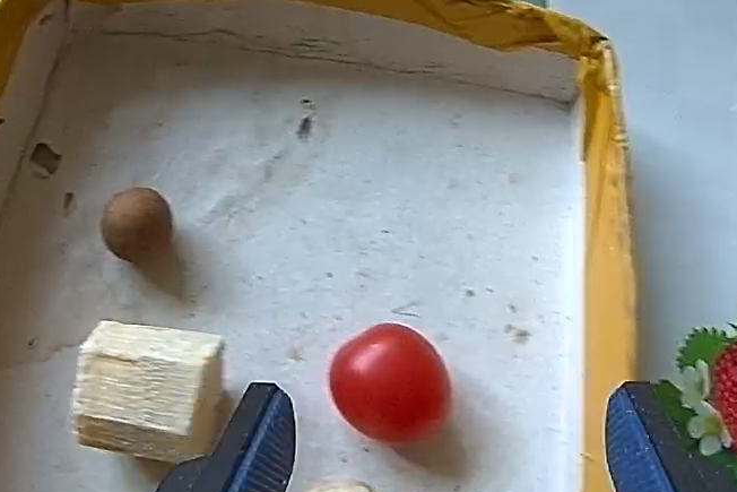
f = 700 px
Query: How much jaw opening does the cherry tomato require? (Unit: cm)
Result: 2.9
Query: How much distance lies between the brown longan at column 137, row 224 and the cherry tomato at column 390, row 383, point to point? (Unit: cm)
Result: 7.9
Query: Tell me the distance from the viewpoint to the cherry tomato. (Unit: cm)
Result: 16.7
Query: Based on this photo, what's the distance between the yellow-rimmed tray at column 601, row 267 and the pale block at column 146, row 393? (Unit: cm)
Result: 12.3
